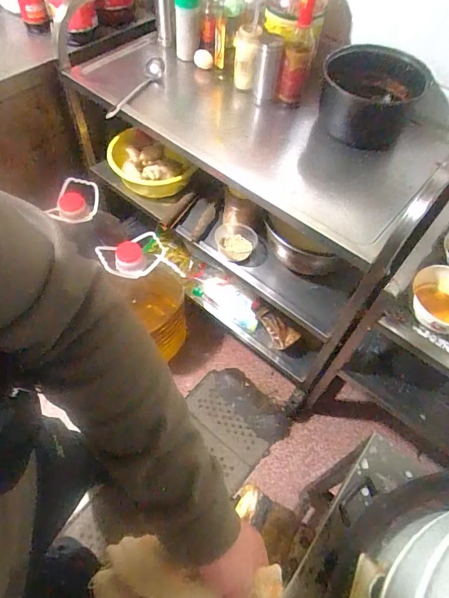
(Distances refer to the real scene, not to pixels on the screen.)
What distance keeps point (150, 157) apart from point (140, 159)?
3.5cm

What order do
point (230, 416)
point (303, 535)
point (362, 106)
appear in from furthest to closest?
1. point (230, 416)
2. point (362, 106)
3. point (303, 535)

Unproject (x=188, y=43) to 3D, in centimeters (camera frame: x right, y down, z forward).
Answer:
(-10.5, -73.6, 115.8)

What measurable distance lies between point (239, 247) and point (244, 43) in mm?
503

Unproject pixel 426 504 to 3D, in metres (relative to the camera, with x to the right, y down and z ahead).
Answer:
(0.289, 0.294, 0.575)

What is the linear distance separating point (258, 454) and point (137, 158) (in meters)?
1.006

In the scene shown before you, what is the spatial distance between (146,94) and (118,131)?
202 mm

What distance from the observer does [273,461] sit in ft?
4.213

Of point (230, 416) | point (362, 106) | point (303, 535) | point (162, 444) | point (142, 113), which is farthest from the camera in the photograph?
point (230, 416)

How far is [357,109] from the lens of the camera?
90.3cm

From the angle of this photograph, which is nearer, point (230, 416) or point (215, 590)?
point (215, 590)

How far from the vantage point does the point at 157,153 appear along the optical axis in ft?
3.896

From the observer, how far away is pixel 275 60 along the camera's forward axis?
0.963 m

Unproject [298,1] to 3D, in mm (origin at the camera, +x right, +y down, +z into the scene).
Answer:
(164, -657, 884)

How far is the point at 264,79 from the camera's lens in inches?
37.66

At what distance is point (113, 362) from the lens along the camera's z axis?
1.035 feet

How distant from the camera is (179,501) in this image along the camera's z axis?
350 mm

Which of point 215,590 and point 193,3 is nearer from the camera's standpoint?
point 215,590

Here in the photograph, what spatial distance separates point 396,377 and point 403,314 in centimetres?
28.7

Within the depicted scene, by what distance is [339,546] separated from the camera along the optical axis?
23.53 inches

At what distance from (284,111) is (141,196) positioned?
0.466m

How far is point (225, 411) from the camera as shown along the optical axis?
1370 mm
